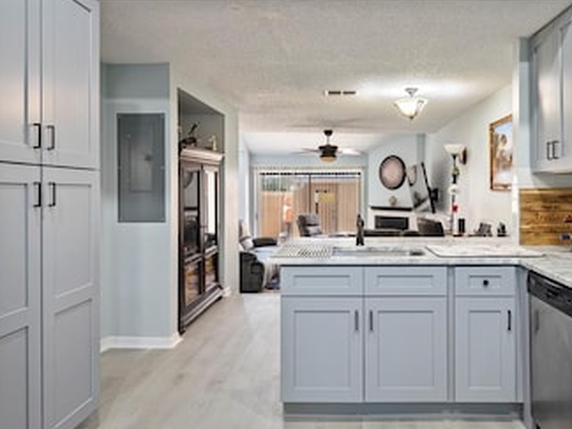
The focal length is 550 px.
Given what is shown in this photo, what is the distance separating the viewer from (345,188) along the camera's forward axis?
1270cm

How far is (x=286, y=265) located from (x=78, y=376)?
115cm

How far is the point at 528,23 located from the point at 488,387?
215 centimetres

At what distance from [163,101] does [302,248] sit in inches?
75.6

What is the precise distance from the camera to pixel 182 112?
20.2 feet

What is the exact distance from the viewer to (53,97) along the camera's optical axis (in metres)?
2.52

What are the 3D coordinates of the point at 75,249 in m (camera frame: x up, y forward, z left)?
(-0.16, 2.72, 0.99)

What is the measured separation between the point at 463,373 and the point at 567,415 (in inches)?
27.4

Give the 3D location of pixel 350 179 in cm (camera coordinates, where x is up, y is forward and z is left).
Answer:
(83, 1262, -154)

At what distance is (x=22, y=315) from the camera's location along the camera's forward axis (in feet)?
7.67

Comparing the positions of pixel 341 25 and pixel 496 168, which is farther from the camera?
pixel 496 168

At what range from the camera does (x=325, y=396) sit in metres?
3.04

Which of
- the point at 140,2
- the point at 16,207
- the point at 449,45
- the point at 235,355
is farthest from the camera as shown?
the point at 235,355

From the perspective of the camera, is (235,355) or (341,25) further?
(235,355)

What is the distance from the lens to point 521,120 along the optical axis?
3403mm

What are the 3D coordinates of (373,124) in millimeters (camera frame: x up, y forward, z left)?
(1346, 7982, -1319)

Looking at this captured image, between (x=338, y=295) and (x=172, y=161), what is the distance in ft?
7.25

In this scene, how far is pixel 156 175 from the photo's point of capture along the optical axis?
459 centimetres

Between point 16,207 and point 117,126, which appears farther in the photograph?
point 117,126

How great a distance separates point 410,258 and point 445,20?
1.42m

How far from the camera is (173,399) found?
3.42 metres

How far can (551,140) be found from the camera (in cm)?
308

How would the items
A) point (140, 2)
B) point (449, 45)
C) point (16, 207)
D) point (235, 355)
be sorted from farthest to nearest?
point (235, 355) > point (449, 45) > point (140, 2) > point (16, 207)
